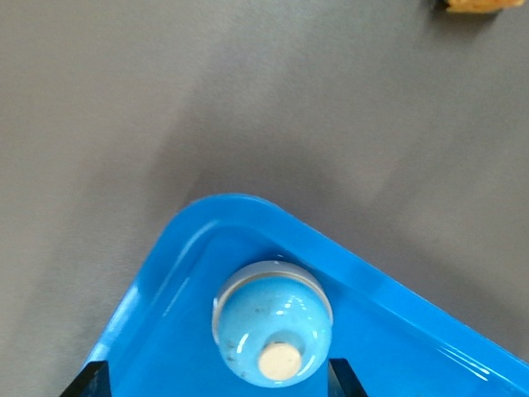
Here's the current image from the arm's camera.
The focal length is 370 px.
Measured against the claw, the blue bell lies right.
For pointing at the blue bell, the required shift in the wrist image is up.
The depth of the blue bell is 0.170 m.
